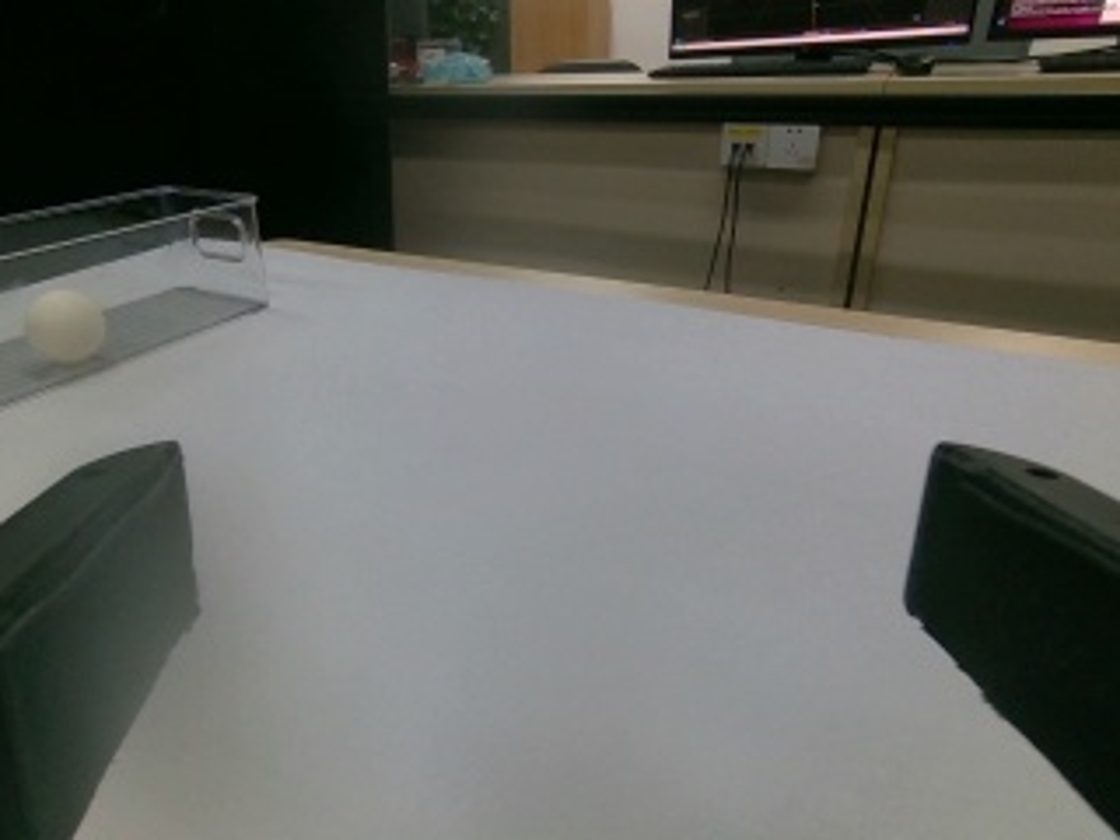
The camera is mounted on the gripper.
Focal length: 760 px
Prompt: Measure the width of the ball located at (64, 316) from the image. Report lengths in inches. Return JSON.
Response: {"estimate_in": 1.6}

